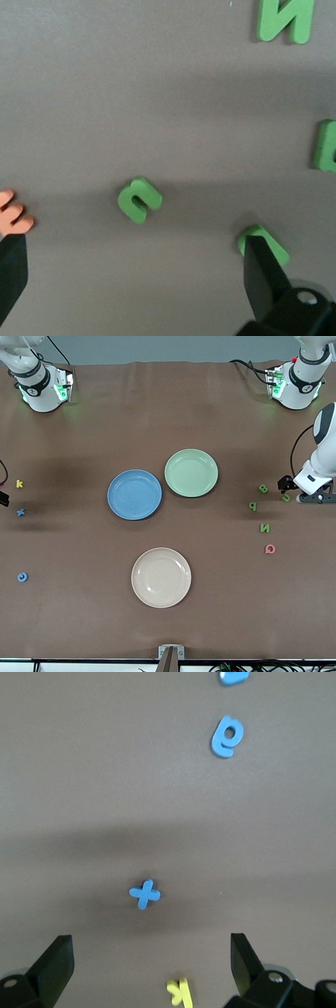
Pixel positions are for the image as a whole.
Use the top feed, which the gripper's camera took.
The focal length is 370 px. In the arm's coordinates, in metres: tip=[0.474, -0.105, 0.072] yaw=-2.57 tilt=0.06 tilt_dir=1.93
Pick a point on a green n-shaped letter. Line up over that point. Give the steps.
Green n-shaped letter: pixel (126, 201)
Where the gripper would land: (144, 196)
Error right in the image ≈ -0.012 m
Error up in the image ≈ -0.004 m
Image right, in the arm's axes = (cos(yaw), sin(yaw)) = (cos(-2.57), sin(-2.57)) = (-0.841, -0.541)
Image up, in the arm's axes = (-sin(yaw), cos(yaw)) = (0.541, -0.841)
Move = error right × image right + error up × image up = -0.012 × (-0.841, -0.541) + (-0.004) × (0.541, -0.841) = (0.008, 0.010) m
Goal = tip + move = (0.474, -0.105) + (0.008, 0.010) = (0.482, -0.095) m
Distance to move = √(0.008² + 0.010²) = 0.013 m
Lined up to begin with (within 0.02 m)? 0.013 < 0.02, so yes
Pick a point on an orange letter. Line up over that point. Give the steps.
Orange letter: pixel (8, 213)
Where the gripper would land: (144, 196)
Error right in the image ≈ -0.090 m
Error up in the image ≈ -0.011 m
Image right, in the arm's axes = (cos(yaw), sin(yaw)) = (cos(-2.57), sin(-2.57)) = (-0.841, -0.541)
Image up, in the arm's axes = (-sin(yaw), cos(yaw)) = (0.541, -0.841)
Move = error right × image right + error up × image up = -0.090 × (-0.841, -0.541) + (-0.011) × (0.541, -0.841) = (0.070, 0.058) m
Goal = tip + move = (0.474, -0.105) + (0.070, 0.058) = (0.544, -0.047) m
Distance to move = √(0.070² + 0.058²) = 0.091 m
Lined up to begin with (within 0.02 m)? 0.091 ≥ 0.02, so no
